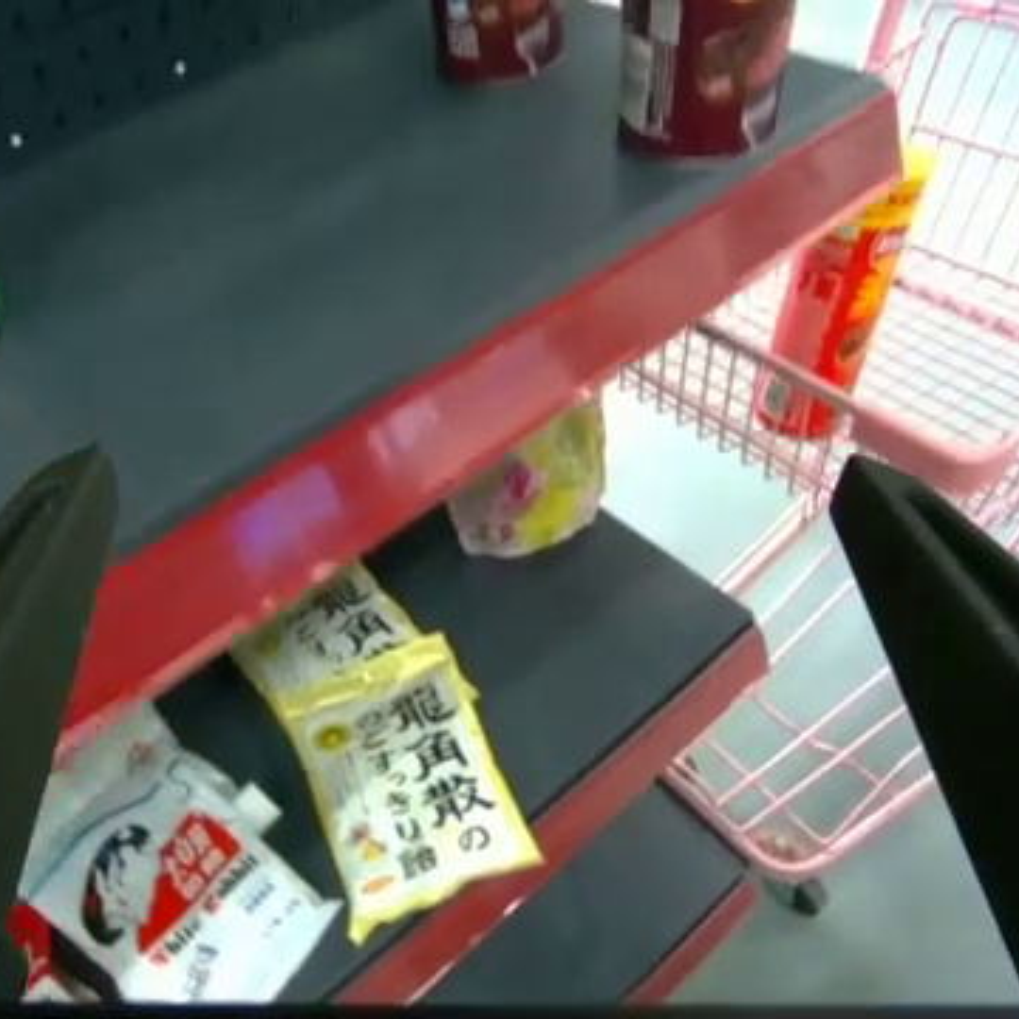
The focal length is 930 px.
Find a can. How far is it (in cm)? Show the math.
Position in the image: (706, 46)
Opposite edges: (621, 77), (779, 77)
Apparent size = 779 − 621 = 158 px
Actual size ≈ 6.3 cm
Distance = focal length × actual size ÷ apparent size = 930 × 6.3 ÷ 158 = 37.1 cm
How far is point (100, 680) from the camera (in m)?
0.280
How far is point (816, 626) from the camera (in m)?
1.324
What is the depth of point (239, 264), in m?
0.384
